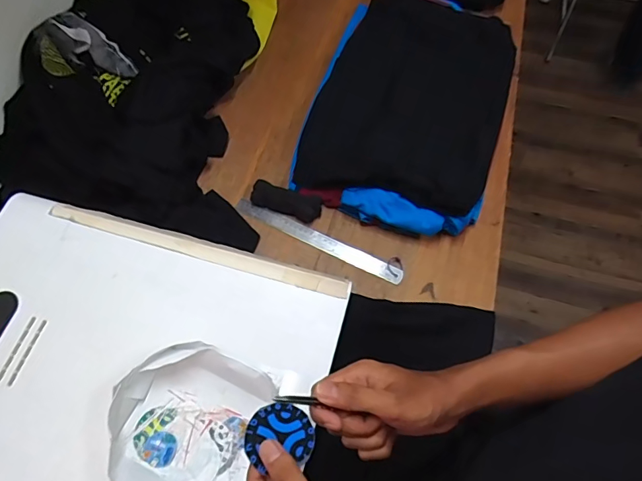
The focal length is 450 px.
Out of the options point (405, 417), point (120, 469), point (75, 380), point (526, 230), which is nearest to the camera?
point (405, 417)

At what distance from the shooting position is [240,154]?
0.902m

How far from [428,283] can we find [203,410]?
0.427 metres

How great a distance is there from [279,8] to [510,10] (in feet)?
1.922

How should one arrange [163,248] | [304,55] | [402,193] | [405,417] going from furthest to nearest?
1. [304,55]
2. [402,193]
3. [163,248]
4. [405,417]

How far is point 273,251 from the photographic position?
0.806 m

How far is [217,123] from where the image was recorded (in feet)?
2.961

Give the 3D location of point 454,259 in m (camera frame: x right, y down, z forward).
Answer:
(0.233, 0.034, 0.793)

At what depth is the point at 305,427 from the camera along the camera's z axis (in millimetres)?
373

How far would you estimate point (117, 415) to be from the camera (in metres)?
0.494

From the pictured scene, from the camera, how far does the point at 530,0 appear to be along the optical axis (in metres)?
2.217

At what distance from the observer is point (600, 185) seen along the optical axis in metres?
1.815

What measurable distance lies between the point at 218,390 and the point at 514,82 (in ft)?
2.807

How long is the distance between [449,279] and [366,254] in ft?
0.491

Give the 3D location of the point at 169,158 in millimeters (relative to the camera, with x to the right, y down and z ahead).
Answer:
(-269, -146, 804)

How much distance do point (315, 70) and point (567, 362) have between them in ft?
2.723

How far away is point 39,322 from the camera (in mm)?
568

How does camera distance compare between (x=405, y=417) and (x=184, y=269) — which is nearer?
(x=405, y=417)

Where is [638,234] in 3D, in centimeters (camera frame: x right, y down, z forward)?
(121.0, -2.1, 172.9)

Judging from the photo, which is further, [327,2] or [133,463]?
[327,2]

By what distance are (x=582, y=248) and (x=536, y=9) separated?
1.256m

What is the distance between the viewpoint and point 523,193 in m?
1.776

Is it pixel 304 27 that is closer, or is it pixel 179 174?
pixel 179 174
